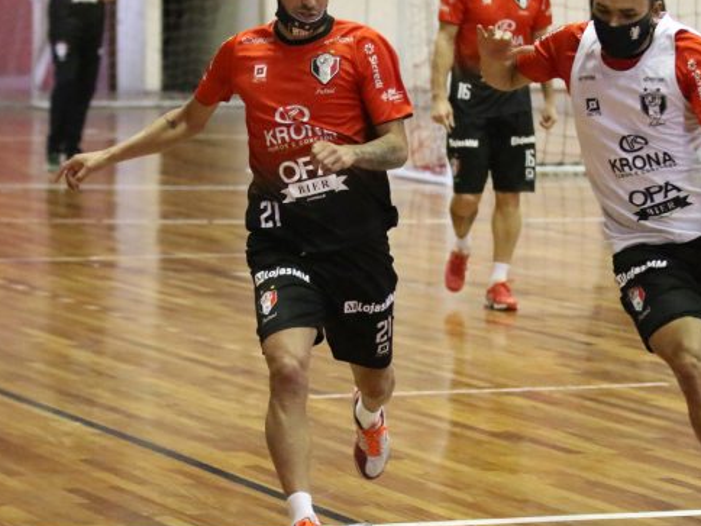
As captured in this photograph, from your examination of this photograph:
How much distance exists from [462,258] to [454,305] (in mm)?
264

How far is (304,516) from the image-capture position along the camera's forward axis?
5560 millimetres

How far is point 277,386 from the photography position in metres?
5.72

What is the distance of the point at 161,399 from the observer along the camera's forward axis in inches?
325

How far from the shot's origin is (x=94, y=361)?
9086 mm

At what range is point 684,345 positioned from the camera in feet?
19.2

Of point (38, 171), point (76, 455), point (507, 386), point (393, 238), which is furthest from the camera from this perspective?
point (38, 171)

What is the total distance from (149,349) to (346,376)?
3.57ft

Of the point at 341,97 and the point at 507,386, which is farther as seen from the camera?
the point at 507,386

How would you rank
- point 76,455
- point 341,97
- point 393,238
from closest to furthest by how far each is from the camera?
point 341,97 → point 76,455 → point 393,238

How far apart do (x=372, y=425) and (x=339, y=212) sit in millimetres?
957

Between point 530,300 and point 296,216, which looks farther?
point 530,300

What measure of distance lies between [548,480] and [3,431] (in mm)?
2164

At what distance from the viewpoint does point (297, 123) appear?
5951 millimetres

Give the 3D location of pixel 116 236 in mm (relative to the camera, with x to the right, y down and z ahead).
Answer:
(-1608, -179, 13544)

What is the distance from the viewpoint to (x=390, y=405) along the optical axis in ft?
26.8

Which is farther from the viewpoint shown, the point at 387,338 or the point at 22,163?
the point at 22,163

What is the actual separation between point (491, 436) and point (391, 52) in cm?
208

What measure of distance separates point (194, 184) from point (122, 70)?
11.1m

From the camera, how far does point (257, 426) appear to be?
306 inches

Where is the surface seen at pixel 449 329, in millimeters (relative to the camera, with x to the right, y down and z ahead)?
(508, 341, 10057)

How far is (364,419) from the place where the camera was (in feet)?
21.7

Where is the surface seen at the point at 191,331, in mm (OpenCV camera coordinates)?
(-803, 345, 9970)
